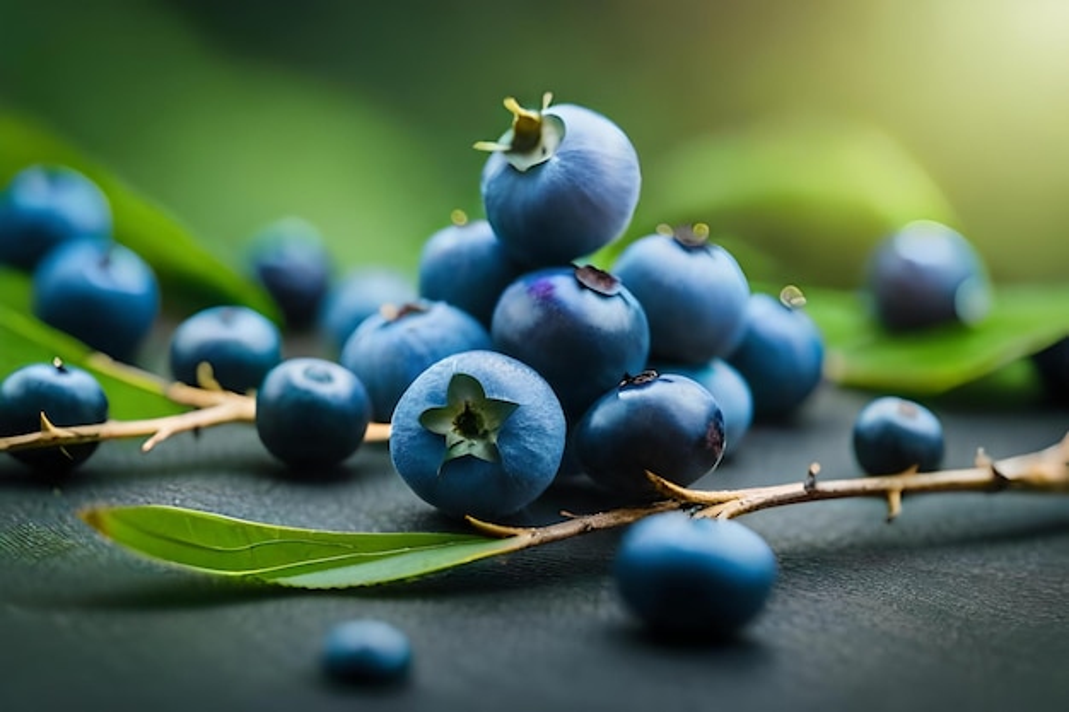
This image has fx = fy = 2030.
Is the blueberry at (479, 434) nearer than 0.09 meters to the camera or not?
no
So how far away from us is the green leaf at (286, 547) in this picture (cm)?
In camera coordinates, the green leaf at (286, 547) has a depth of 16.8 centimeters.
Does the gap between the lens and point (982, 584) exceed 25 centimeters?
no
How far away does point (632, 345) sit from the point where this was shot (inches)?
Along the camera's viewing axis, point (632, 345) is 7.3 inches out.
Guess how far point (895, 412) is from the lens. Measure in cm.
The z-distance from the camera to point (895, 412) is 20.1 centimeters.
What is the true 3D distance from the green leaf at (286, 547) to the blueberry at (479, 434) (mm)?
The vector from the green leaf at (286, 547) to the blueberry at (479, 434) has a length of 20 millimeters.
